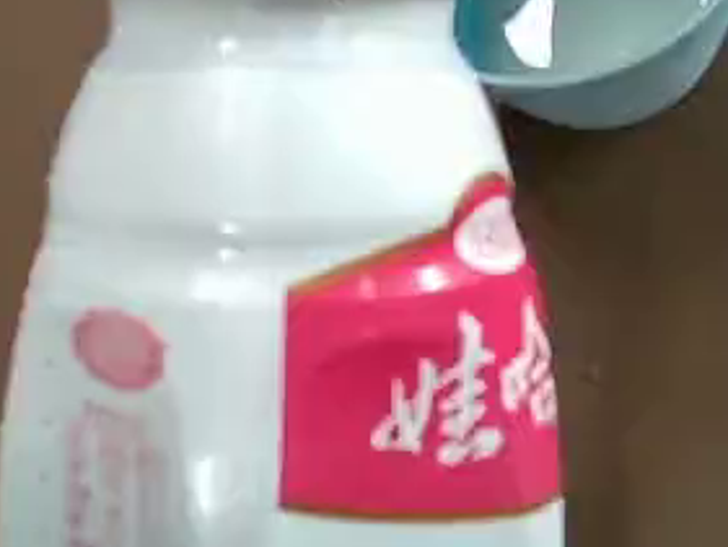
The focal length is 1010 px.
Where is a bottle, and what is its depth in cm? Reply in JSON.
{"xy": [281, 377], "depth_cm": 8.4}
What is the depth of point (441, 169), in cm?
9.0
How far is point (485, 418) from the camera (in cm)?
8.8
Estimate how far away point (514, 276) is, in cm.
9.2
